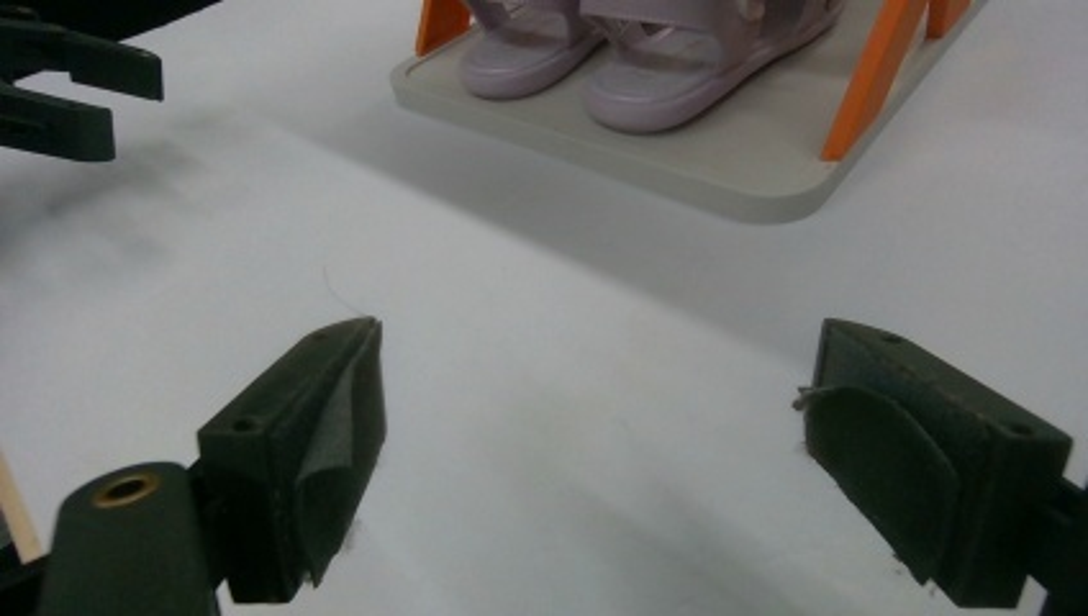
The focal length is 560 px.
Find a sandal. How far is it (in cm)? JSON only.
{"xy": [537, 42], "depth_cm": 27.8}
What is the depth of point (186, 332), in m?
0.212
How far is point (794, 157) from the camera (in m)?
0.209
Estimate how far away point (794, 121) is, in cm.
22.5
